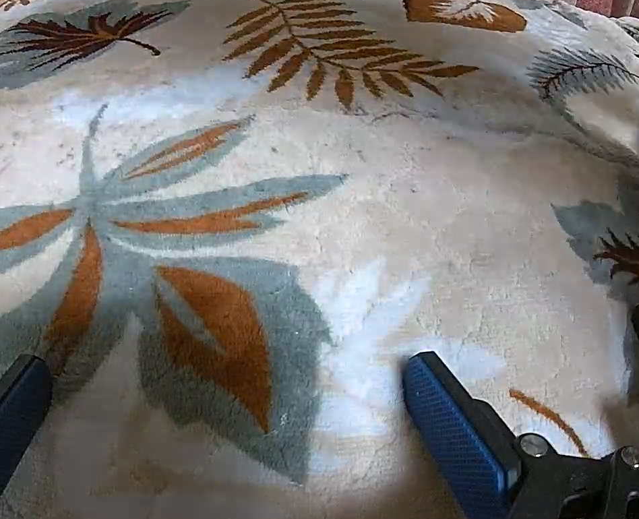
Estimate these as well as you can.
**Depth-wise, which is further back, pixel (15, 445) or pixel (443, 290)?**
Pixel (443, 290).

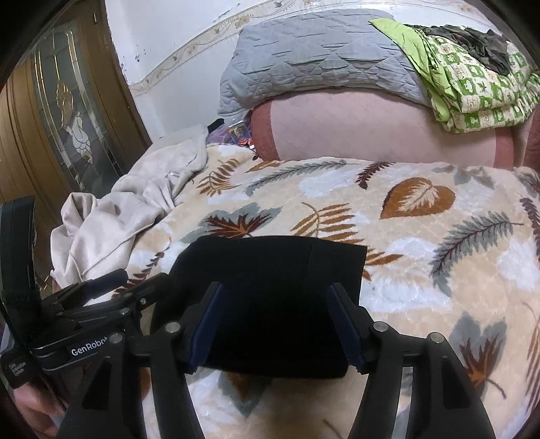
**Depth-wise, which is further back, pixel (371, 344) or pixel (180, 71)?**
Pixel (180, 71).

